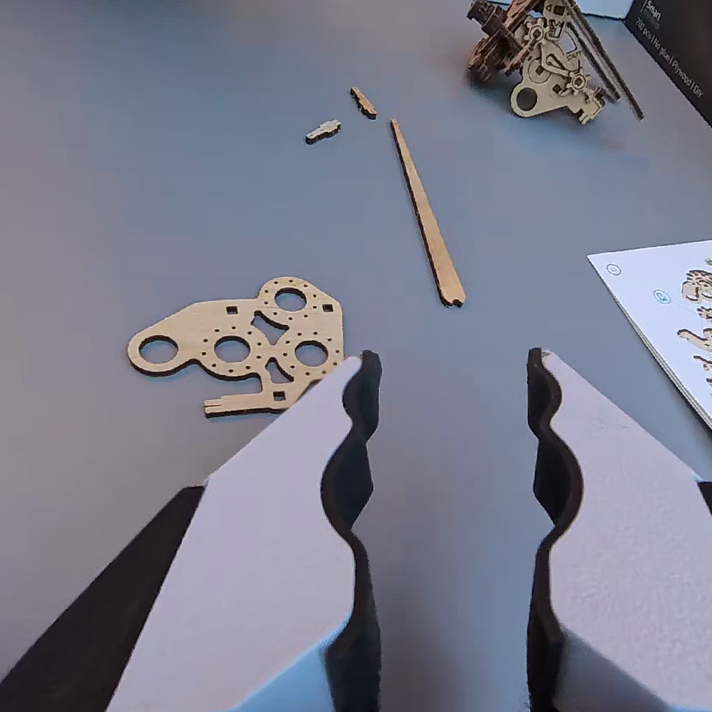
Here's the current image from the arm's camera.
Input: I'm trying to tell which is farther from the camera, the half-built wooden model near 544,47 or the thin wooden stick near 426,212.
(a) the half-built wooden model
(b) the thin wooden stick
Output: a
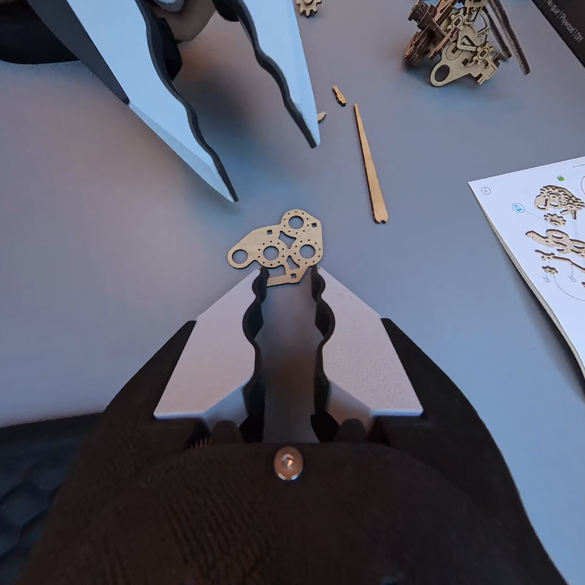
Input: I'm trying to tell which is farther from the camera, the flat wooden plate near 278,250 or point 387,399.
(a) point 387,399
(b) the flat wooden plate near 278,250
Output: b
